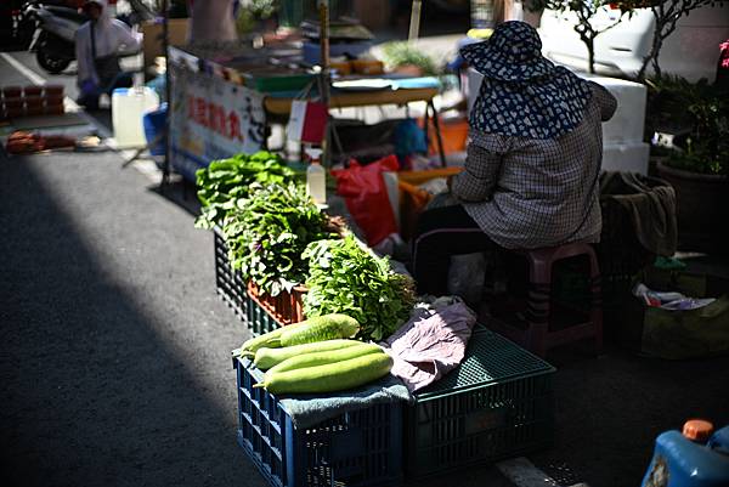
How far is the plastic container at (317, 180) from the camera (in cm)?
585.2
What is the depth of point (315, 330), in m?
4.15
